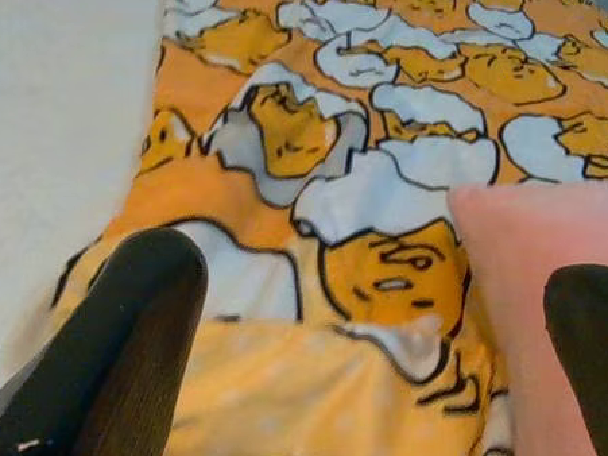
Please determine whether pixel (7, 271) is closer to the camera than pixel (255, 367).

no

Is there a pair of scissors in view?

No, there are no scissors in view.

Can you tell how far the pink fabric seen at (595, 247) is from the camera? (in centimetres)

26.5 centimetres

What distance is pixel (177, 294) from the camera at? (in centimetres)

8.6 centimetres

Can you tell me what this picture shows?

Two dark gripper fingers are in front of an orange and yellow fabric printed with cartoon egg characters, with a plain pink item on the right and a pale surface on the left.

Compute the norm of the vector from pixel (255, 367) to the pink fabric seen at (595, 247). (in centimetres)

18.0 centimetres

